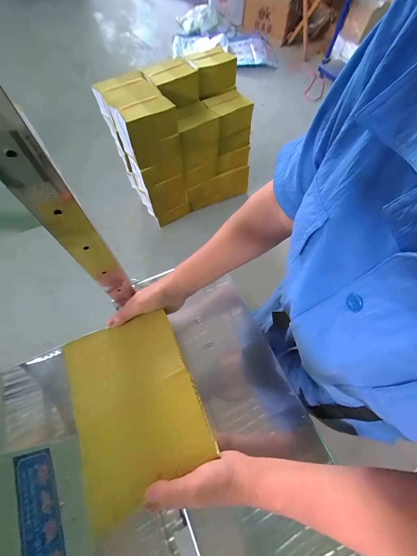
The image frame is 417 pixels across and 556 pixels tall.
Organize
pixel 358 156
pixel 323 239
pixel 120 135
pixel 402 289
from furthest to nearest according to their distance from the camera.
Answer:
pixel 120 135 → pixel 323 239 → pixel 358 156 → pixel 402 289

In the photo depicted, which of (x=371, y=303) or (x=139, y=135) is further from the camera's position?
(x=139, y=135)

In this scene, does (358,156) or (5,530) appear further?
(5,530)

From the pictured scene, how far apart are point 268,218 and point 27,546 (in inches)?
27.55

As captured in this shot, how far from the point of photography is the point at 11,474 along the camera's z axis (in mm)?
430

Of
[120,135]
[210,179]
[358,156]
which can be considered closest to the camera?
[358,156]

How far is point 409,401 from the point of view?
0.183m

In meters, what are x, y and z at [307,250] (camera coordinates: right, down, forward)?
(0.105, -0.029, 0.253)

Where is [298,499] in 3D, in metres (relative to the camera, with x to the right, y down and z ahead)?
(0.100, 0.246, 0.262)

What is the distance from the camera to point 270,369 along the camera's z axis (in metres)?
0.641

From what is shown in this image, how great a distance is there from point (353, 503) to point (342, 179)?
12.74 inches

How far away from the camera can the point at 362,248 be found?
208 mm

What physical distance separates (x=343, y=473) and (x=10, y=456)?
558mm

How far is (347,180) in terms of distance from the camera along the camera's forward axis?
20.8 cm

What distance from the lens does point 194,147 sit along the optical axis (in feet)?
3.946

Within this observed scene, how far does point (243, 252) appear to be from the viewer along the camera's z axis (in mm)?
397

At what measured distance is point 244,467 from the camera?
0.298 metres

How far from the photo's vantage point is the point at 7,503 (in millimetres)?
410

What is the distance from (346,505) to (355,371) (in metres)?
0.149

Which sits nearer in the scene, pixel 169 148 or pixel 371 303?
pixel 371 303

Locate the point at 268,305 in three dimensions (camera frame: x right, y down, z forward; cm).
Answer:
(16.9, 7.7, 66.6)

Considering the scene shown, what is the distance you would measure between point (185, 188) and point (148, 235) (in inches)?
14.38

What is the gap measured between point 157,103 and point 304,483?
1242mm
